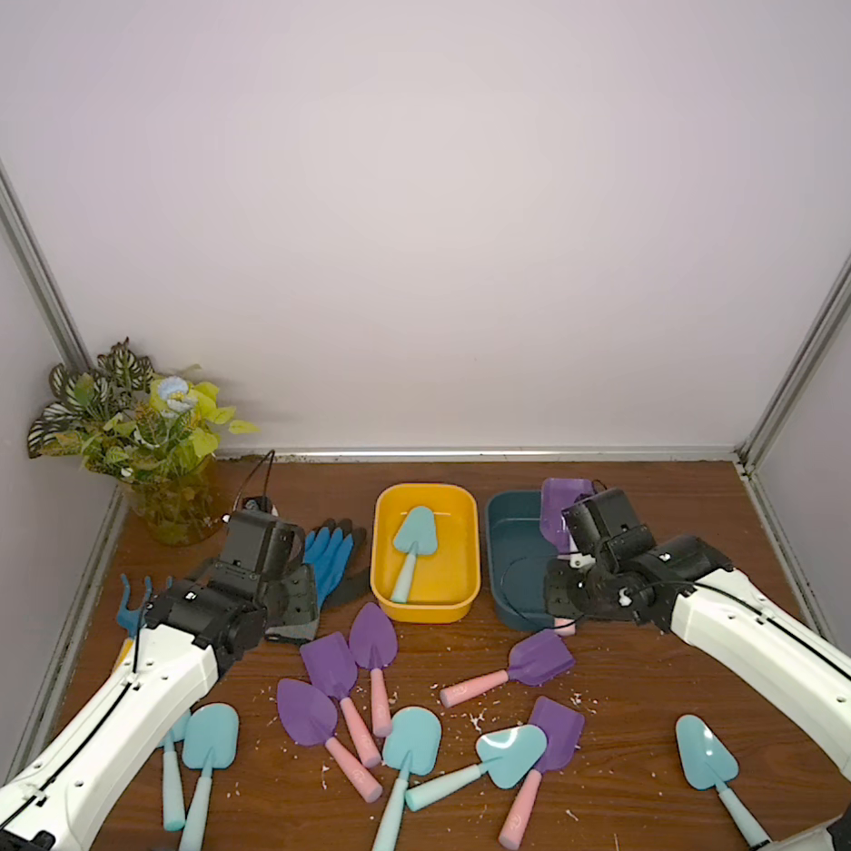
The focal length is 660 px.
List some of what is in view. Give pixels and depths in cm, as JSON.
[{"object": "teal shovel lying sideways", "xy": [505, 755], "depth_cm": 87.5}, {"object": "teal shovel", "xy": [707, 764], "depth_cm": 85.7}, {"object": "artificial plant in glass vase", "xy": [153, 429], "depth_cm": 99.6}, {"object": "teal shovel", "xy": [411, 740], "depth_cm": 88.4}]
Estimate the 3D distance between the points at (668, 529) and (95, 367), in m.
0.994
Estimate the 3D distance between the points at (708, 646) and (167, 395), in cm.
78.3
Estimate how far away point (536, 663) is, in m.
0.958
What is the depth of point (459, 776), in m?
0.851
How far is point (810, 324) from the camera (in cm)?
104.2
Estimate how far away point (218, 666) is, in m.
0.558
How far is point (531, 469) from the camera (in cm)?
122.5
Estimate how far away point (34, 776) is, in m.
0.440
